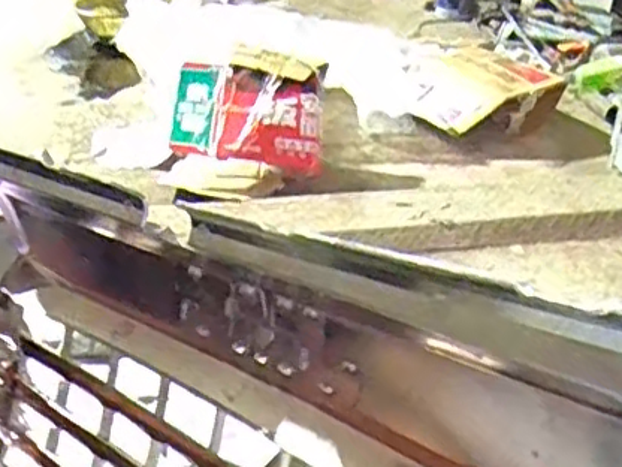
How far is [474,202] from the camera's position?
1.82 metres

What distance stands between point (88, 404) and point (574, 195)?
1.28 metres

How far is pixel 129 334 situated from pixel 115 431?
99 mm

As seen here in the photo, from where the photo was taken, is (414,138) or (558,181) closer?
(558,181)

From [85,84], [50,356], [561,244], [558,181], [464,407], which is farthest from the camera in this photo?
[85,84]

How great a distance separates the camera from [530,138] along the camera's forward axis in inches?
85.02

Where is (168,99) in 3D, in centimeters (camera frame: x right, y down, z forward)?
(-39.0, -36.5, 227.4)

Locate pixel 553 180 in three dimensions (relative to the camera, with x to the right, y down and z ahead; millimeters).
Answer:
(544, -119, 1903)

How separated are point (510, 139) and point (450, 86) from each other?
0.859ft

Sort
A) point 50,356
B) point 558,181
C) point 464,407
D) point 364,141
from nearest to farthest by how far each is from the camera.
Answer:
point 464,407 → point 50,356 → point 558,181 → point 364,141

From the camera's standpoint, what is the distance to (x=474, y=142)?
2100 millimetres

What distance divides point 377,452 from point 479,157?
1591mm

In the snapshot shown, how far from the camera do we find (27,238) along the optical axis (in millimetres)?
983

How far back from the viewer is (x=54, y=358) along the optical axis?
918 millimetres

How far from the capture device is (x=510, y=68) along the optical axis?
225.8 centimetres

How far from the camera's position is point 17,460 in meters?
0.91

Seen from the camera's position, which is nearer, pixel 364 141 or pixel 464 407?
pixel 464 407

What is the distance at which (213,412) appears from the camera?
2.338ft

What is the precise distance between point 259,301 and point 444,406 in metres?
0.20

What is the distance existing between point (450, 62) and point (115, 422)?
6.108 feet

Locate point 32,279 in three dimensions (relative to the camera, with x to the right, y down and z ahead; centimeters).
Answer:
(-33.8, 5.5, 100.4)

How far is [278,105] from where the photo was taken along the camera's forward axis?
74.87 inches
